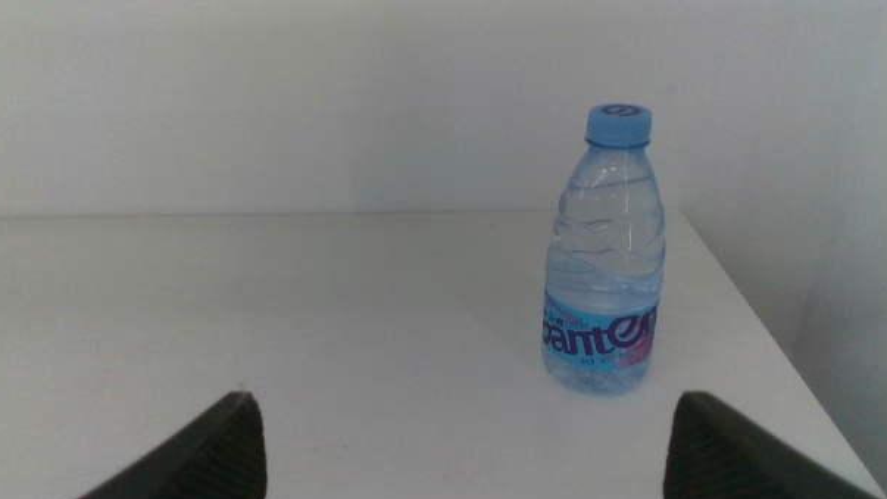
horizontal and vertical gripper correction for the blue cap at <618, 119> (inches)	right 3, up 1
forward gap from the fingertips along the tool axis to the blue cap at <618, 119> (inches)	10
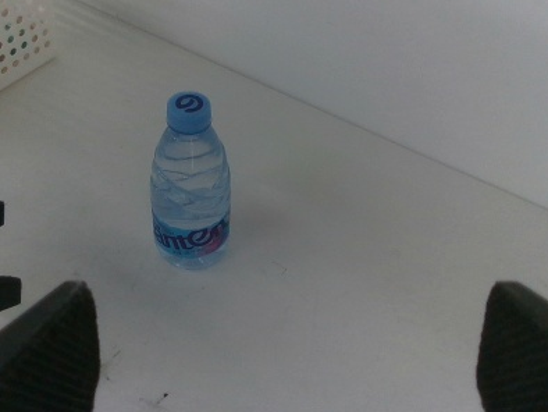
forward gap from the fingertips along the tool axis to the bottle at <189, 167> (inches)	13
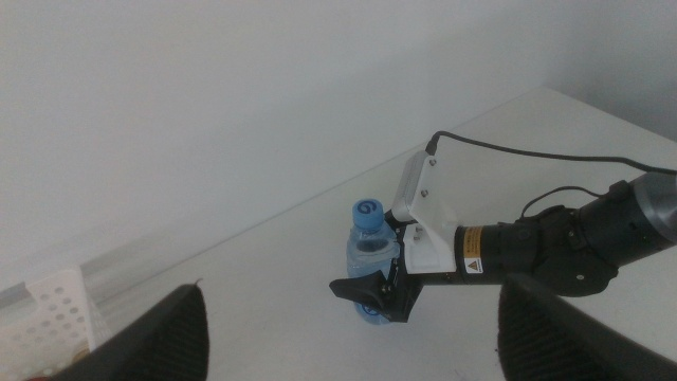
forward gap from the fingertips along the tool axis to the bottle at <372, 250> (inches)	13
